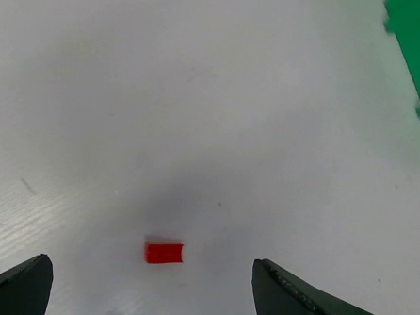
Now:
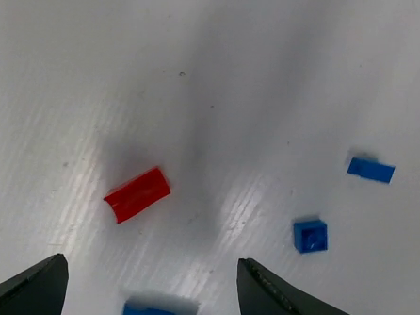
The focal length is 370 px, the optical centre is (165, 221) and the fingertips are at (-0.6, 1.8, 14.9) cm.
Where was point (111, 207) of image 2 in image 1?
[146, 251]
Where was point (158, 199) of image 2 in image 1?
[173, 262]
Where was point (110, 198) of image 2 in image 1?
[148, 246]
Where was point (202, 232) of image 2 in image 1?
[184, 297]
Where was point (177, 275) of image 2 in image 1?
out of view
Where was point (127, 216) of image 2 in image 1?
[153, 261]
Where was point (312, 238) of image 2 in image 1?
out of view
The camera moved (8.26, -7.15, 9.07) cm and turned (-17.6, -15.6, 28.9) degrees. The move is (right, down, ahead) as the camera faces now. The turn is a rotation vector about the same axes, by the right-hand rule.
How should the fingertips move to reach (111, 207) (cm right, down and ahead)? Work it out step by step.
Same point in image 1: (146, 251)
Lens distortion: small
With the camera's turn undone = (146, 251) rotated by (17.6, 15.6, -28.9) degrees = (234, 119)
Disparity in x = 234 - 111 = 123 px
Pixels from centre = 234 - 165 = 69 px
Depth = (focal length · move right - pixels from centre · move ahead) / disparity = (370 · 8.26 - 69 · 9.07) / 123 = (3056.2 - 625.83) / 123 = 2430.37 / 123 = 19.8 cm
Right of the camera = (x - centre x) · depth / focal length = (111 - 165) · 19.8 / 370 = -2.9 cm
Down from the camera = (y - centre y) · depth / focal length = (207 - 221) · 19.8 / 370 = -0.7 cm
From the fingertips = (right, down, depth) - fingertips = (-2.9, -0.7, 19.8) - (-0.6, 1.8, 14.9) = (-2.3, -2.5, 4.9) cm
Would closing now pinch that exact spot? no
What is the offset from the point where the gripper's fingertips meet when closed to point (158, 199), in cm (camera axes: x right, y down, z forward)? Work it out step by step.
Same point in image 1: (173, 262)
Lens distortion: small
With the camera's turn undone = (173, 262) rotated by (17.6, 15.6, -28.9) degrees = (265, 115)
Disparity in x = 265 - 158 = 107 px
Pixels from centre = 265 - 165 = 100 px
Depth = (focal length · move right - pixels from centre · move ahead) / disparity = (370 · 8.26 - 100 · 9.07) / 107 = (3056.2 - 907) / 107 = 2149.2 / 107 = 20.1 cm
Right of the camera = (x - centre x) · depth / focal length = (158 - 165) · 20.1 / 370 = -0.4 cm
Down from the camera = (y - centre y) · depth / focal length = (199 - 221) · 20.1 / 370 = -1.2 cm
From the fingertips = (right, down, depth) - fingertips = (-0.4, -1.2, 20.1) - (-0.6, 1.8, 14.9) = (0.2, -3.0, 5.2) cm
Would closing now pinch that exact spot? no
